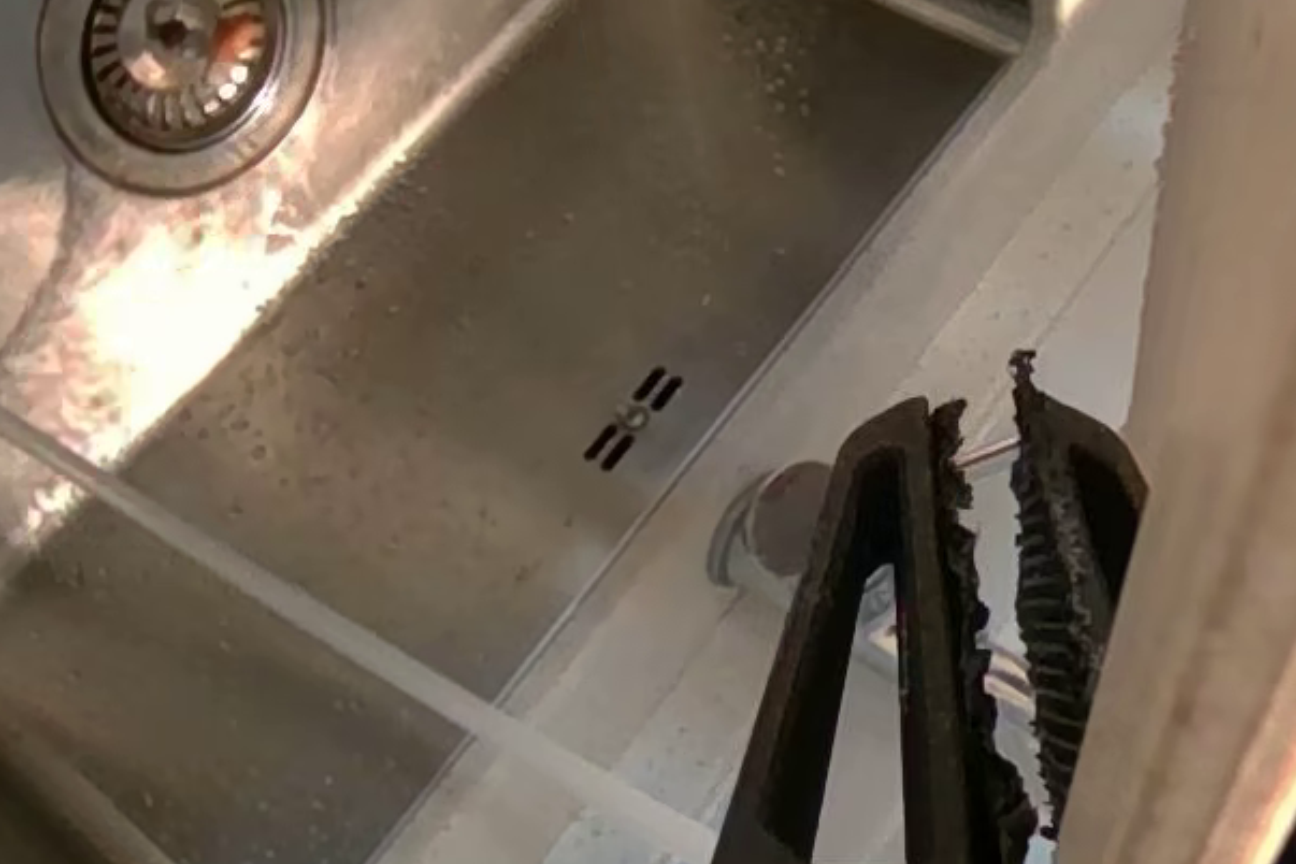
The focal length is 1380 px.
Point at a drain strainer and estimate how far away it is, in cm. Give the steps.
Location: (179, 11)
Endpoints: (37, 37), (323, 37)
Span in the image = 323 - 37 = 286 px
Actual span ≈ 10.8 cm
Distance from the camera = focal length × actual span / span in the image = 1380 × 10.8 / 286 = 52.1 cm
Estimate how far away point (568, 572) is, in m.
0.532
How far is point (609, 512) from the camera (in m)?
0.540
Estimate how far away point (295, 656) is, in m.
0.523
